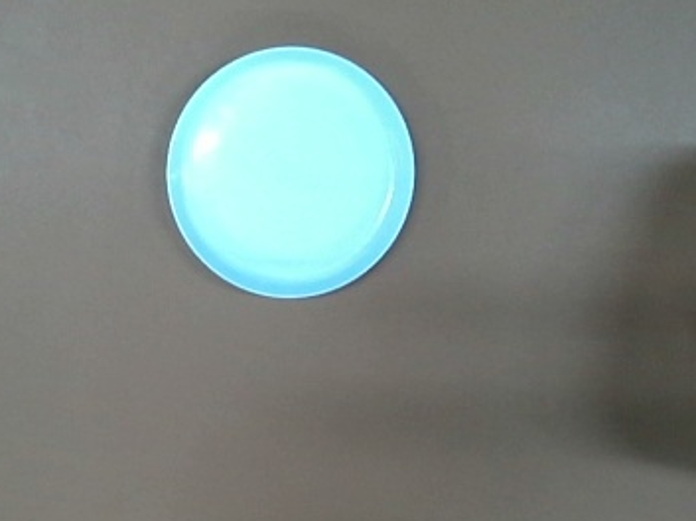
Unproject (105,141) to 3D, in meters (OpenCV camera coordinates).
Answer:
(-0.187, -0.092, 0.580)

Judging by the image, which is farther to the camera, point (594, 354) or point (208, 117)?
point (594, 354)

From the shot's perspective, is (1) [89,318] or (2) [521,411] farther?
(2) [521,411]

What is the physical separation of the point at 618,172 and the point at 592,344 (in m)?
0.14

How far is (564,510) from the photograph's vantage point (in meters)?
0.65

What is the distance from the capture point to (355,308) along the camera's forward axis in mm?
612

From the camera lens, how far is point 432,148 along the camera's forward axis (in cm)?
60.8

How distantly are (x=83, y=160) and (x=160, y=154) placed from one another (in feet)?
0.20

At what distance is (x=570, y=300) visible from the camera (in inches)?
24.80

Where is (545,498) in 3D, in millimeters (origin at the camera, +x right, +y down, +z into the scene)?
(163, 198, 642)

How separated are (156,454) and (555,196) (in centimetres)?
37.8

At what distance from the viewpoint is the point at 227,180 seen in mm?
588

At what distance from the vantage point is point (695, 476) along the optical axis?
0.65 m

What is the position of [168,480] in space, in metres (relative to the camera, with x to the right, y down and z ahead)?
(-0.148, 0.181, 0.607)

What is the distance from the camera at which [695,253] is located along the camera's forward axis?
0.64m

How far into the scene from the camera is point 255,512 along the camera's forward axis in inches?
24.30

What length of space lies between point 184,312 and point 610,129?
14.16 inches

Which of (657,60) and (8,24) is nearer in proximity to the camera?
(8,24)

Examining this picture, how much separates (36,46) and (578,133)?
1.378 ft

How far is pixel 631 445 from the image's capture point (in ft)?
2.12

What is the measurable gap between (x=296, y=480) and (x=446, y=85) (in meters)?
0.33
